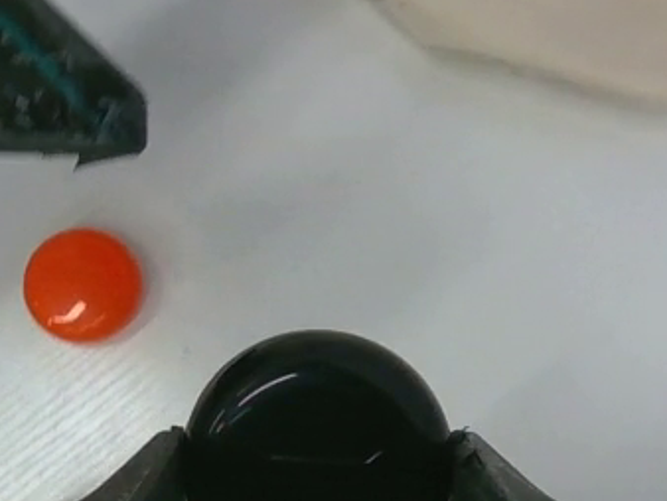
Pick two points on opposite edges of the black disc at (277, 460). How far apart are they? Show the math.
Real size ≈ 4.6 cm
Edges: (186, 460), (448, 460)
Size in the image = 448 - 186 = 262 px
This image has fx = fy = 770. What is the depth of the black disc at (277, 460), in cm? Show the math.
Distance = focal length * real size / size in the image = 770 * 4.6 / 262 = 13.5 cm
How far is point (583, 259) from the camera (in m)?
0.34
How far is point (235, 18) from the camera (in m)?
0.35
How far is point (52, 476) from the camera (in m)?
0.33
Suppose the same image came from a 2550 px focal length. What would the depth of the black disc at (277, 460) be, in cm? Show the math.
Distance = focal length * real size / size in the image = 2550 * 4.6 / 262 = 44.8 cm
